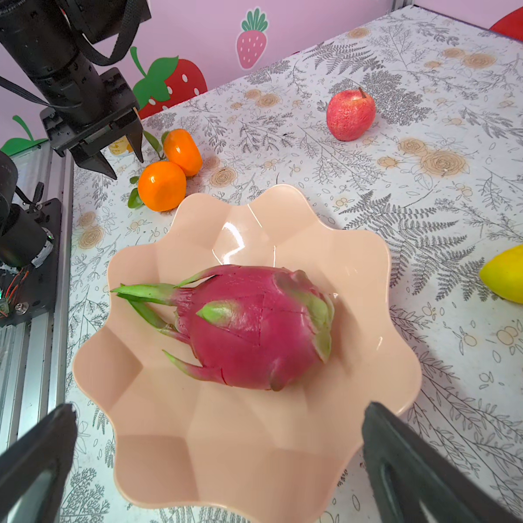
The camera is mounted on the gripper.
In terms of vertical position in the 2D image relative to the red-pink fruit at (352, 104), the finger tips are further down.
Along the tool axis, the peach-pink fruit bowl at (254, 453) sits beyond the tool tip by 6.0 centimetres.
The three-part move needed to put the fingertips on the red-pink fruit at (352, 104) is 16.8 centimetres right, 7.8 centimetres up and 33.3 centimetres forward.
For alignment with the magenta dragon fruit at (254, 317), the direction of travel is right.
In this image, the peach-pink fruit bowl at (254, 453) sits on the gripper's right.
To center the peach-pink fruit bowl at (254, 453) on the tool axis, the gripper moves 2.6 centimetres right and 11.7 centimetres down.
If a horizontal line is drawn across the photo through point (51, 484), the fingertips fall above it.
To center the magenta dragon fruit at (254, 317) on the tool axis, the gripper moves 2.5 centimetres right and 3.3 centimetres down.
